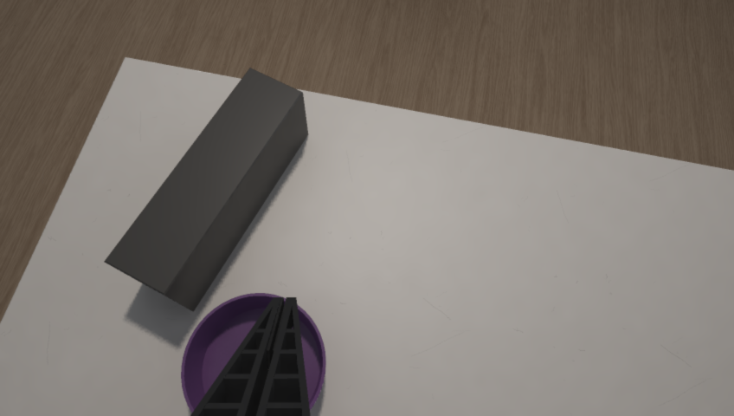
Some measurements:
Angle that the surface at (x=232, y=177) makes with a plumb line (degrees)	90
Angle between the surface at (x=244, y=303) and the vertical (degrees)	5
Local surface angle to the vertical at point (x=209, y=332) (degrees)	8
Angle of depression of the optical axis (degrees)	68
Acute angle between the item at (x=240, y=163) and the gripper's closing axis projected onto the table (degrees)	63
